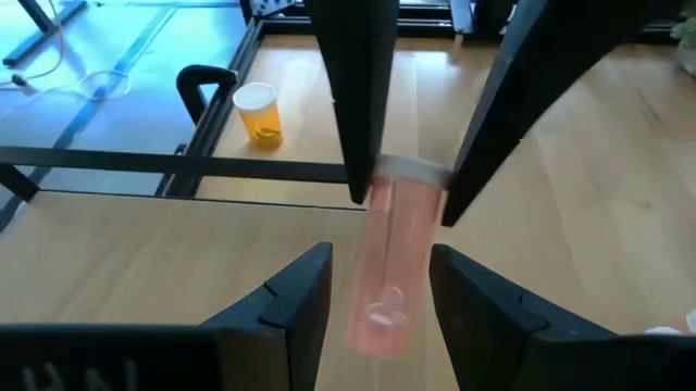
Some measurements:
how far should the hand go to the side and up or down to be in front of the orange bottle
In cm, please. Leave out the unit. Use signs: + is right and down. (-10.7, -1.3)
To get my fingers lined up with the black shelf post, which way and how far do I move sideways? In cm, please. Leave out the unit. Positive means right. -18.0
